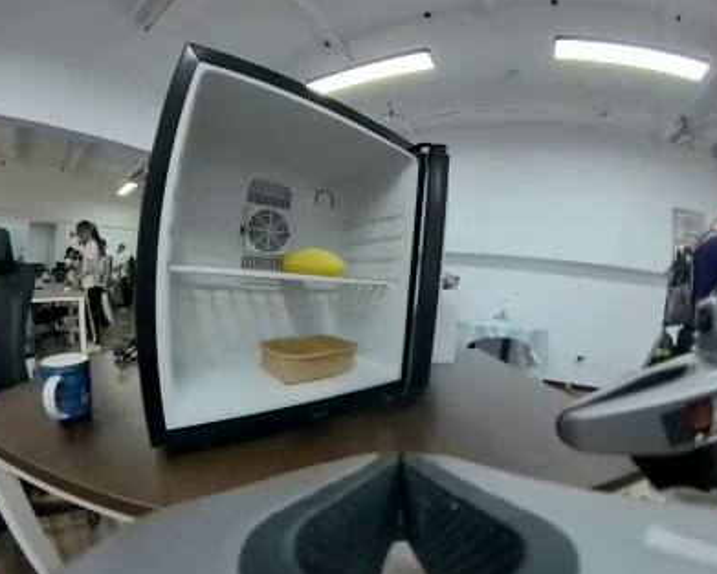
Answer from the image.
The camera sees point (400, 331) at a depth of 506 millimeters.
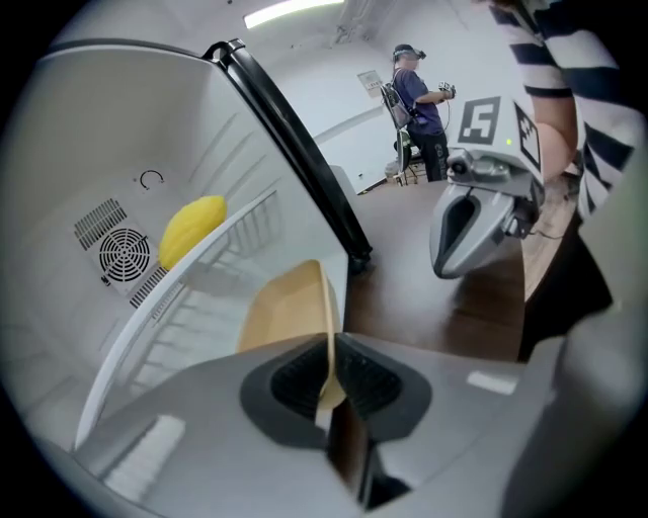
The camera sees point (372, 181) at a depth of 3212 millimeters.
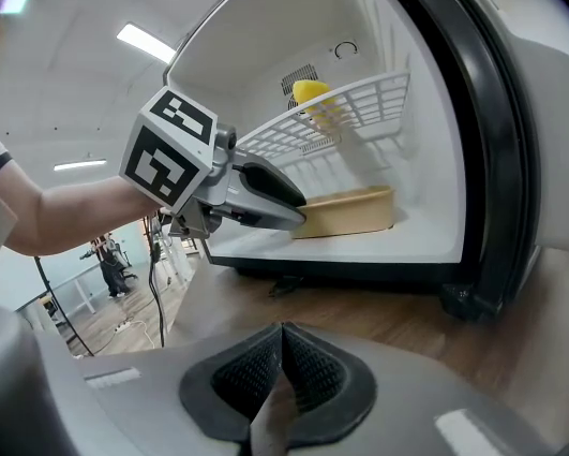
The camera sees point (288, 241) at a depth of 252 millimeters.
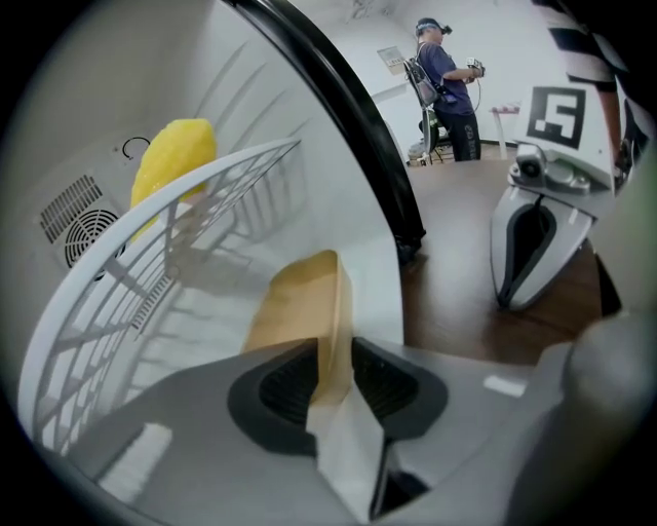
The camera sees point (439, 303) at a depth of 169 millimeters.
